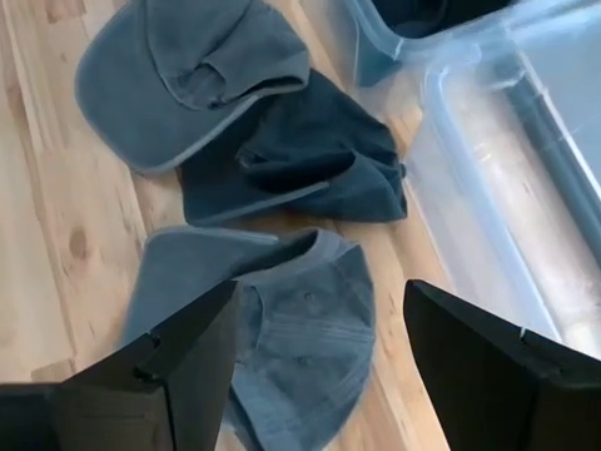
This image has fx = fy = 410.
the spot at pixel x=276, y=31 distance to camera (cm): 40.7
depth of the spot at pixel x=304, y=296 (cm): 35.5
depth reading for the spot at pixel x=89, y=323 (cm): 37.1
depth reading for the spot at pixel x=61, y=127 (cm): 41.8
